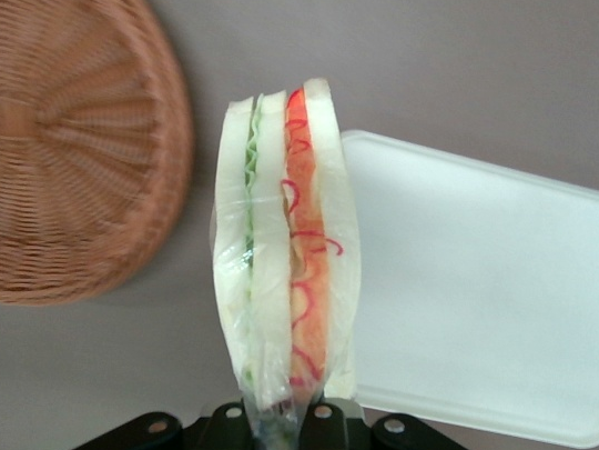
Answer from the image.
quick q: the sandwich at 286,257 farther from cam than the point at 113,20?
nope
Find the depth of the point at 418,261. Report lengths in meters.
~0.392 meters
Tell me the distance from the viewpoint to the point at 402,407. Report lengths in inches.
~17.3 inches
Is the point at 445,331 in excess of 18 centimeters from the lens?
yep
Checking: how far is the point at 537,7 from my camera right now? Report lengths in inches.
~13.0 inches
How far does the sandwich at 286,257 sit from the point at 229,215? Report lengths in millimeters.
~24 millimeters
